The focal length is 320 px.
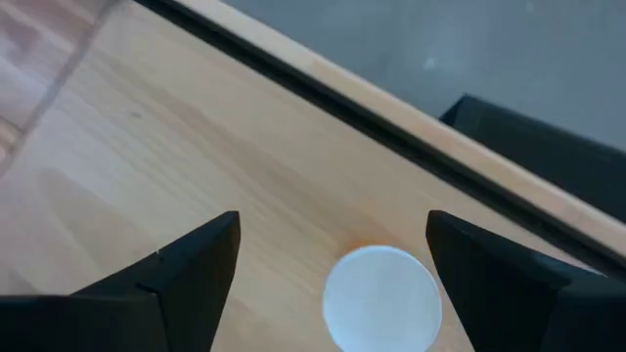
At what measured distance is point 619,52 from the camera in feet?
1.482

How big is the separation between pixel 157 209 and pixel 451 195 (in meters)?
0.184

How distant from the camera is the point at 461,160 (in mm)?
199

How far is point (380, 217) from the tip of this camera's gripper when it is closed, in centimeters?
8.6

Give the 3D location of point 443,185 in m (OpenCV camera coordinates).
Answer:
(0.079, 0.006, 0.189)

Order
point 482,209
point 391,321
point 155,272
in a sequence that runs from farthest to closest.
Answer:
point 482,209 > point 391,321 > point 155,272

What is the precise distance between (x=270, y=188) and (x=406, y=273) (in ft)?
0.337

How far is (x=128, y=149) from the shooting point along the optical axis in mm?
210

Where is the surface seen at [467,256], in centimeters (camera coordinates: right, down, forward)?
(4.1, 2.1, 8.3)

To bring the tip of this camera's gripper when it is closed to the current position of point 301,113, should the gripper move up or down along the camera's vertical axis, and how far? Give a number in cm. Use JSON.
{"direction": "up", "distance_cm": 5.8}

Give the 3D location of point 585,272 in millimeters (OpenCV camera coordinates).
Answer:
(56, 20, 64)

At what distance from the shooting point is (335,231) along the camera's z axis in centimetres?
19.2

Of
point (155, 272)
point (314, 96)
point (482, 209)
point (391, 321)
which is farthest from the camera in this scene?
point (314, 96)

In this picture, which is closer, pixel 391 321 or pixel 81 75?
pixel 391 321

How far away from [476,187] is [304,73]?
0.445 ft

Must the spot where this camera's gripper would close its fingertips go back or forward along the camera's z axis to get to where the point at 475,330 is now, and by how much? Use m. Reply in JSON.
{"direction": "back", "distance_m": 0.028}

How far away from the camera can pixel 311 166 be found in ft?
0.646

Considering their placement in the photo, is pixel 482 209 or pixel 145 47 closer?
pixel 482 209

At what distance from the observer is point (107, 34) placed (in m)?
0.221

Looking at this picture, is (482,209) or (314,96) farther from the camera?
(314,96)

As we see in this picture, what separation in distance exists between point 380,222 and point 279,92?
10.4 centimetres

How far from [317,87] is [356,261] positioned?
5.27 inches

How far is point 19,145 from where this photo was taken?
27.1cm

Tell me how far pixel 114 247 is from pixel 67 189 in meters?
0.054

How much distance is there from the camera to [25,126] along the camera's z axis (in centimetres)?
27.2

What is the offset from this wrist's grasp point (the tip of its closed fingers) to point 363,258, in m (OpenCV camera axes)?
(0.010, 0.014, 0.015)

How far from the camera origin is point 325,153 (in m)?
0.197
